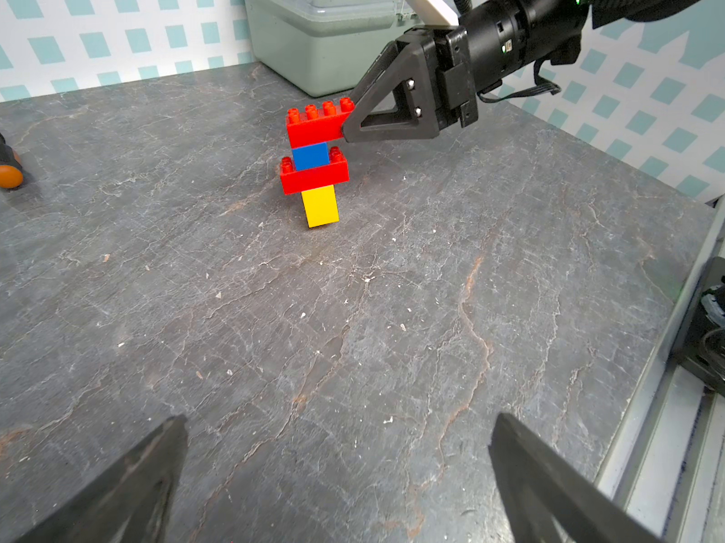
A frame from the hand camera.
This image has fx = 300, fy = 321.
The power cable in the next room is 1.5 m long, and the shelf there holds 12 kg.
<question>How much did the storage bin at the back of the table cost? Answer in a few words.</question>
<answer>Can't tell from the photo.</answer>
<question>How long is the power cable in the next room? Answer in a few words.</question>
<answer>1.5 m</answer>
<question>Can you tell me whether the top red bar @ (313,127) or point (270,90) is closer to the camera? Format: JSON</question>
<answer>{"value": "top red bar @ (313,127)"}</answer>
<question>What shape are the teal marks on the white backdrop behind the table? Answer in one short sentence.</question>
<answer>Most of them are squares or rectangles.</answer>
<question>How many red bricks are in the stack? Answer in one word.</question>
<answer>Two</answer>
